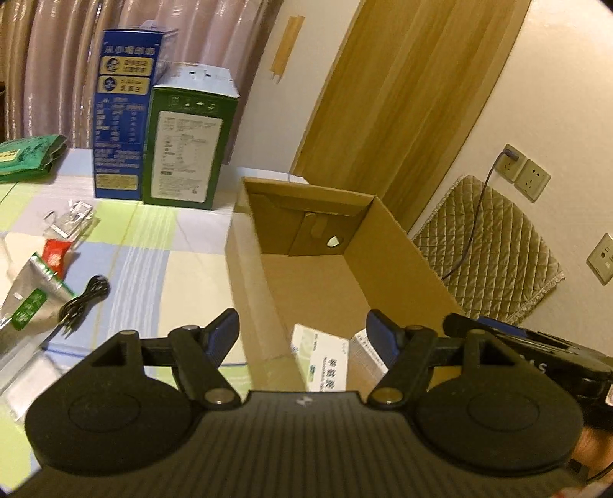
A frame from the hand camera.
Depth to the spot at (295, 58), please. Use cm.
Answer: 72.5 cm
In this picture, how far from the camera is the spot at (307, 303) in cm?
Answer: 40.2 cm
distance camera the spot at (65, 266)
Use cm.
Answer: 28.2 cm
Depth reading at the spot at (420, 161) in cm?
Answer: 77.2 cm
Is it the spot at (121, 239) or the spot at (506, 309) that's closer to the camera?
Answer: the spot at (121, 239)
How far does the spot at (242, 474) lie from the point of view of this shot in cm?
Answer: 3.8 cm
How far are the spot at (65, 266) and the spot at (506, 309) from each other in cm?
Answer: 86.3 cm
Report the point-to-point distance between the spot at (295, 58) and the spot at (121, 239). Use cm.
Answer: 70.4 cm
